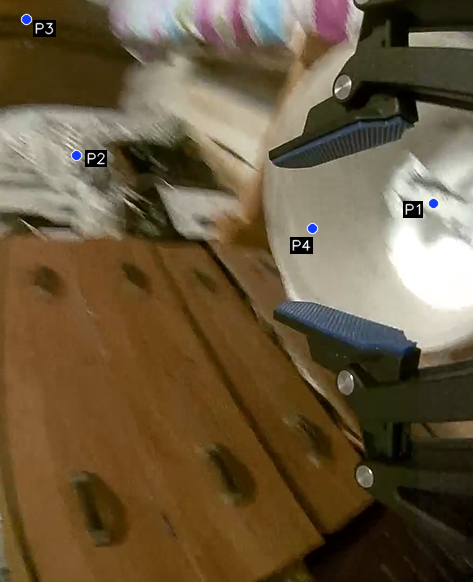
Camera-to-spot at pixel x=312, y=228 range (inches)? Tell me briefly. Depth: 13.0 inches.
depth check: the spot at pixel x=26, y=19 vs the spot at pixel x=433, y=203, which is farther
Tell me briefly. The spot at pixel x=26, y=19 is the more distant one.
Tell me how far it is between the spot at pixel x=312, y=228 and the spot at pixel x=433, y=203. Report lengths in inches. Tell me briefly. Roughly 5.6 inches in a straight line.
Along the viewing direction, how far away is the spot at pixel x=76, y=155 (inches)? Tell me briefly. That's 43.6 inches.
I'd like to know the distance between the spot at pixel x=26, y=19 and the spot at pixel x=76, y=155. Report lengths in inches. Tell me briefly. It's about 50.6 inches.
